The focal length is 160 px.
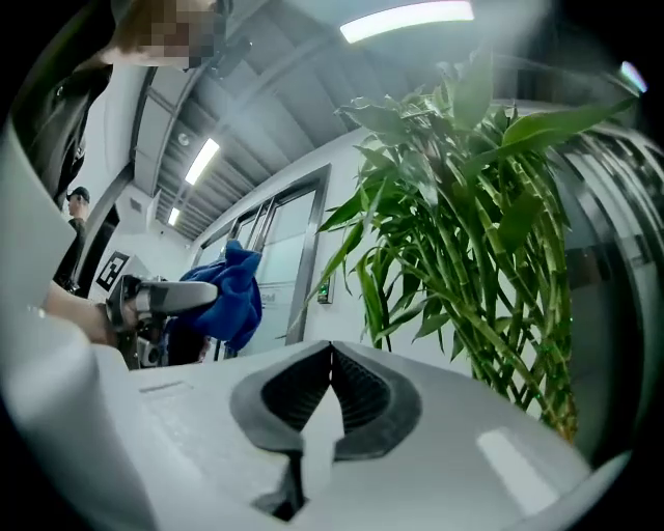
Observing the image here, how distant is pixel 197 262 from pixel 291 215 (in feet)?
11.37

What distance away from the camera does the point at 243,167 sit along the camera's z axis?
7.281ft

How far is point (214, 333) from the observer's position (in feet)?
0.46

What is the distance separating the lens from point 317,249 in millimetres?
1026

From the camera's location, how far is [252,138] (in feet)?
5.77

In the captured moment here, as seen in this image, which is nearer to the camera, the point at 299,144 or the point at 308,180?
the point at 308,180

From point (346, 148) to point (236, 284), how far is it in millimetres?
1845

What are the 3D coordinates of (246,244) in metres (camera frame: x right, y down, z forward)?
(-0.987, -0.222, 1.652)

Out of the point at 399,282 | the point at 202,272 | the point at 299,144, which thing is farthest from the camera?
the point at 299,144

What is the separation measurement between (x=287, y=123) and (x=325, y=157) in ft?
2.52

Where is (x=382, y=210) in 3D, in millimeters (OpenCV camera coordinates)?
(133, -143, 395)

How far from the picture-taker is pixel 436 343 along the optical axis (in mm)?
490

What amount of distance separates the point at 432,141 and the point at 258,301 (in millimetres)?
350

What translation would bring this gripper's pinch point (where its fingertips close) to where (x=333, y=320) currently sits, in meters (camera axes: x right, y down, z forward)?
(0.012, 0.233, 0.645)

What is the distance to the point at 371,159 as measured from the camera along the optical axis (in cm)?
35.8

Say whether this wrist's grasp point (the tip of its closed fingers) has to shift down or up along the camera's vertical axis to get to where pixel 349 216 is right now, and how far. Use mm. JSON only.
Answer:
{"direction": "up", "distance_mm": 153}

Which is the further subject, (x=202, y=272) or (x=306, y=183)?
(x=306, y=183)

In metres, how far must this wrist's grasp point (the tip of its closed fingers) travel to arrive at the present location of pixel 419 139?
0.31

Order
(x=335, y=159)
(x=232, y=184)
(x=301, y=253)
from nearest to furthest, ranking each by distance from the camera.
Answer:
(x=301, y=253) < (x=335, y=159) < (x=232, y=184)

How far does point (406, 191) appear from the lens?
1.110 ft

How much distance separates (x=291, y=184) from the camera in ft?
5.48

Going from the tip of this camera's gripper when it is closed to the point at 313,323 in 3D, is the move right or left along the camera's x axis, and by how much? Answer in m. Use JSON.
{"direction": "left", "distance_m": 0.094}

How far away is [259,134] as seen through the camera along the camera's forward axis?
1.71m

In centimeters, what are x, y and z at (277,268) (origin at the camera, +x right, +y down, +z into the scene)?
(-46.4, 3.8, 127.6)

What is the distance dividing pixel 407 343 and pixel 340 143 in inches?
81.26

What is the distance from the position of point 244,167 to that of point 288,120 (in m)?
1.17

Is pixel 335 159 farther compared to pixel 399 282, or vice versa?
pixel 335 159
